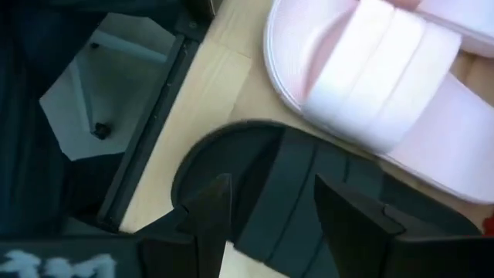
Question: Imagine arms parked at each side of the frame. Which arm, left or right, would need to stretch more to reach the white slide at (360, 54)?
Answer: left

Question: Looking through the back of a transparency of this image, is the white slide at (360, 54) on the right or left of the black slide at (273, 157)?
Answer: left

